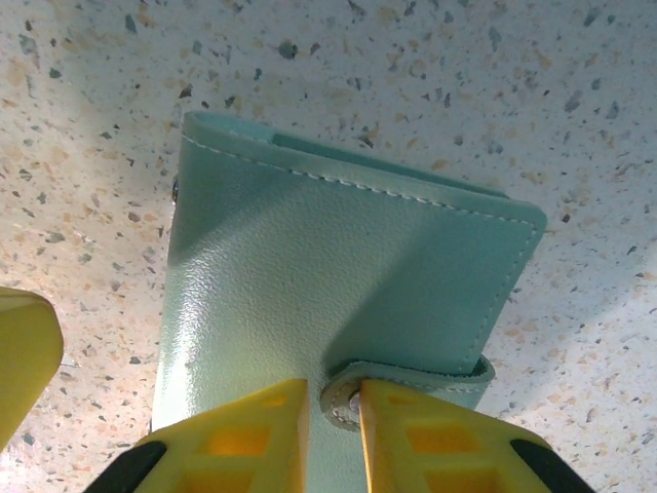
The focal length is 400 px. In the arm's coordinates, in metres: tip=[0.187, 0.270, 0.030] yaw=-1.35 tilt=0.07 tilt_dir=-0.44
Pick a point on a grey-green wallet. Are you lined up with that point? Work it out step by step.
Grey-green wallet: pixel (330, 266)
Spot straight below the gripper: (335, 400)
Offset right in the image ≈ -0.001 m
Offset up in the image ≈ 0.035 m
Image right, in the arm's axes = (cos(yaw), sin(yaw)) = (cos(-1.35), sin(-1.35)) = (0.219, -0.976)
Image up, in the arm's axes = (-sin(yaw), cos(yaw)) = (0.976, 0.219)
Move = offset right × image right + offset up × image up = -0.001 × (0.219, -0.976) + 0.035 × (0.976, 0.219) = (0.034, 0.009) m
Goal = tip + move = (0.187, 0.270) + (0.034, 0.009) = (0.221, 0.279) m
Length of the move = √(0.034² + 0.009²) = 0.035 m
Lined up (within 0.02 m)? 0.035 ≥ 0.02, so no
